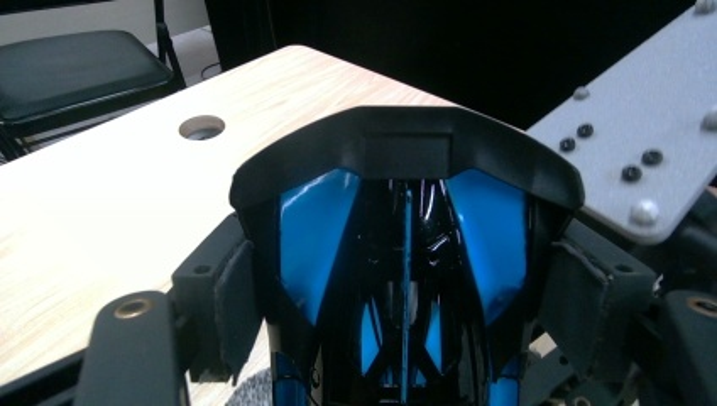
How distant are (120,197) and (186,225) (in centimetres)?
7.4

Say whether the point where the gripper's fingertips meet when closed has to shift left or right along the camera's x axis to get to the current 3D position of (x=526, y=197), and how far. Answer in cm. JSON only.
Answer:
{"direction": "right", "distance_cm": 2.3}

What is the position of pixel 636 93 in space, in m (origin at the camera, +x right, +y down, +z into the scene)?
(0.089, -0.035, 0.116)

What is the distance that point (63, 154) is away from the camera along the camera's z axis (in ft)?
1.19

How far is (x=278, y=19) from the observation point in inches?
50.90

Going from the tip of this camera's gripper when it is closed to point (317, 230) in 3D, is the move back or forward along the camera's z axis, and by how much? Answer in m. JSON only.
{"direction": "back", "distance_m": 0.035}

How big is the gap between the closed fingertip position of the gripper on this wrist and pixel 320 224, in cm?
4.0

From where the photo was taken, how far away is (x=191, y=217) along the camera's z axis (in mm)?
321

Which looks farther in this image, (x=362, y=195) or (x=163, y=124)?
(x=163, y=124)

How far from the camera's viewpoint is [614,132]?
113 millimetres

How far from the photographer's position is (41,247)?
0.29 metres

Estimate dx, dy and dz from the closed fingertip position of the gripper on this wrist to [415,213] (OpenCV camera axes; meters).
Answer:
(0.002, -0.005, -0.039)

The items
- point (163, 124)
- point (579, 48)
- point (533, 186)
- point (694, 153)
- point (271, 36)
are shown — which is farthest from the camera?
point (271, 36)

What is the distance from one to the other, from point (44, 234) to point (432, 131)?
13.94 inches

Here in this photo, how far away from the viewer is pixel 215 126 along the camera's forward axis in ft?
1.37

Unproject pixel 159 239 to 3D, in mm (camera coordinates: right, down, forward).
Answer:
(-164, 30, 301)

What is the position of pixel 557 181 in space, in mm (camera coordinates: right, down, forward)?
(37, -4, 68)

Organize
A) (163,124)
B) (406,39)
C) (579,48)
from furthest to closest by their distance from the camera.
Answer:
(406,39), (579,48), (163,124)

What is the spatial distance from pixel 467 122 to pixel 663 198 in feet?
0.23

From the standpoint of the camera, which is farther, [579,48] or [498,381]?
[579,48]

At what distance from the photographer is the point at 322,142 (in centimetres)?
6.9

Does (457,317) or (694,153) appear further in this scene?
(694,153)

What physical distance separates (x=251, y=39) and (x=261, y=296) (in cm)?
147.7

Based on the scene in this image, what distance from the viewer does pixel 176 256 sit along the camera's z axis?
29.1 cm

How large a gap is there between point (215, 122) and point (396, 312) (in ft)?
1.32

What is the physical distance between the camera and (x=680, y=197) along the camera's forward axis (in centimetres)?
9.6
